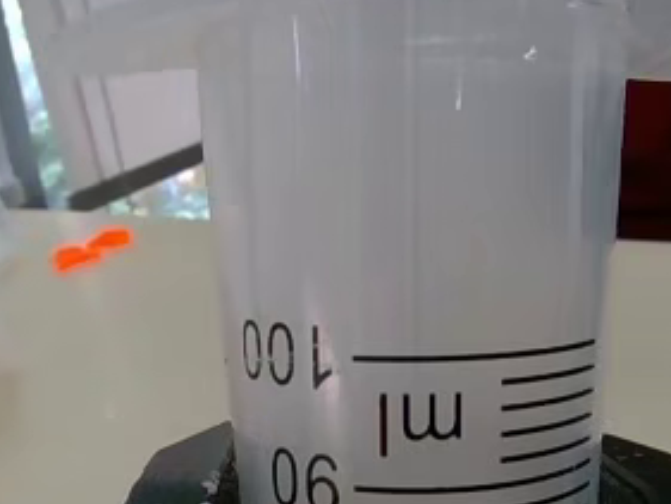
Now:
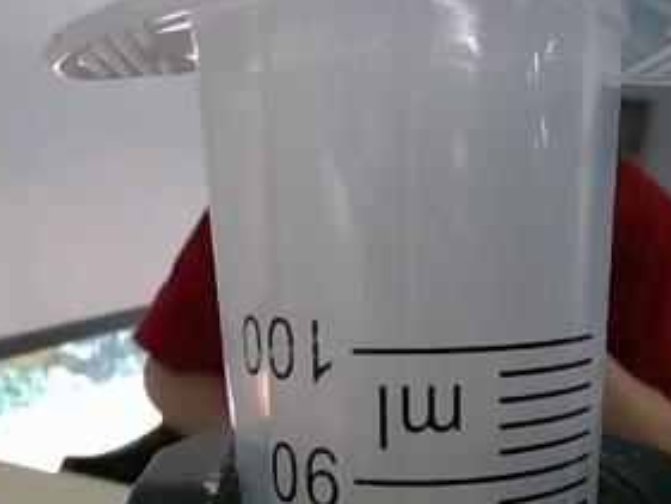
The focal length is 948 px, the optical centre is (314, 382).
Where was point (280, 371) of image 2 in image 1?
moved
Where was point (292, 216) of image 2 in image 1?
moved
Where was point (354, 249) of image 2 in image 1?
moved
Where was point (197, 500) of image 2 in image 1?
on the gripper
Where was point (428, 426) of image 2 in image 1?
moved
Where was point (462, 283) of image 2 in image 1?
moved
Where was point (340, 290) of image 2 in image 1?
moved
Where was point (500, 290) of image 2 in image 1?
moved
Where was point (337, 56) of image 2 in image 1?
moved
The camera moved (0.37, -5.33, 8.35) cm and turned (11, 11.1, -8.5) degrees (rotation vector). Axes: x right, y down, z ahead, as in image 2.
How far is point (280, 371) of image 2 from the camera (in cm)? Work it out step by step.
Match in image 1: it moved, so can't triangulate
Estimated depth ~ 7.9 cm
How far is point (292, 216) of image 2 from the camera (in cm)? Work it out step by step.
Match in image 1: it moved, so can't triangulate
Estimated depth ~ 7.7 cm
